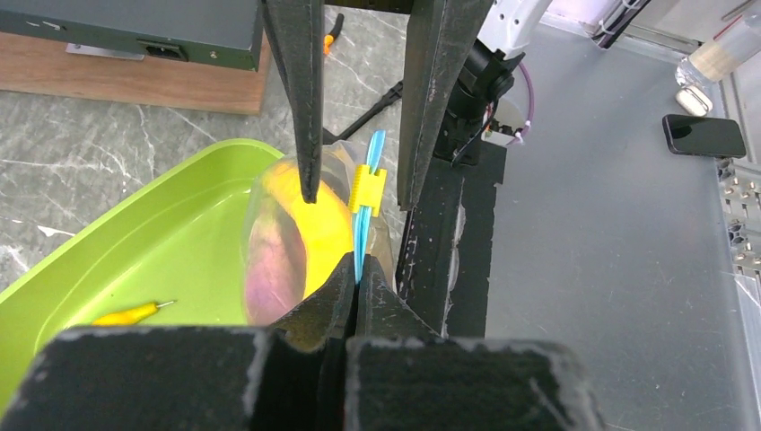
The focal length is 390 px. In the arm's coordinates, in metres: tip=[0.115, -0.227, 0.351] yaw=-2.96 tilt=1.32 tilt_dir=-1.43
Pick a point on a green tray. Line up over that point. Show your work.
Green tray: pixel (157, 251)
Where the gripper would land: (363, 263)
Gap right in the picture ≈ -0.217 m
Gap up in the picture ≈ 0.108 m
Picture right, in the arm's axes = (cos(yaw), sin(yaw)) = (cos(-2.96), sin(-2.96)) = (-0.984, -0.181)
Picture up, in the arm's axes = (-sin(yaw), cos(yaw)) = (0.181, -0.984)
Move = gap right * picture right + gap up * picture up = -0.217 * (-0.984, -0.181) + 0.108 * (0.181, -0.984) = (0.233, -0.067) m
Goal = tip + move = (0.115, -0.227) + (0.233, -0.067) = (0.348, -0.294) m
Length of the move = sqrt(0.233^2 + (-0.067)^2) = 0.242 m
Lined up already (within 0.02 m)? 0.242 >= 0.02, so no
